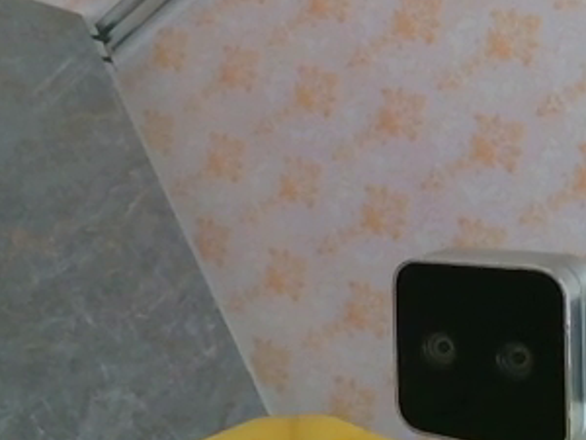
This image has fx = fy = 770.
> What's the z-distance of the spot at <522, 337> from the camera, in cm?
17.1 cm
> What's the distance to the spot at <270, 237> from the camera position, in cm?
79.3 cm
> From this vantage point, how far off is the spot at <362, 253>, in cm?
74.5 cm
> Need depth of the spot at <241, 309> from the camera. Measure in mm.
810 mm
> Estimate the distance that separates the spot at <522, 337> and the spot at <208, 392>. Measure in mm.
505 mm
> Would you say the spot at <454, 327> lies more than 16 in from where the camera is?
no
